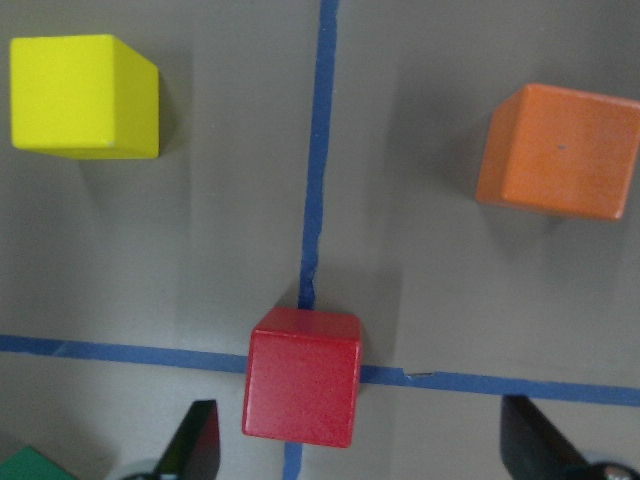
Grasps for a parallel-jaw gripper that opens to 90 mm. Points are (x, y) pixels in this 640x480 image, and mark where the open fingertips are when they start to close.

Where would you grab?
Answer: [[237, 357], [380, 375]]

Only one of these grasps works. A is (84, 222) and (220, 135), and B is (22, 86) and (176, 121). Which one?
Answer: B

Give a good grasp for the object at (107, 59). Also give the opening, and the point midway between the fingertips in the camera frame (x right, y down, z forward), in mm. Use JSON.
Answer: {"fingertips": [[91, 184], [104, 26]], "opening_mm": 79, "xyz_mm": [-112, -67, 233]}

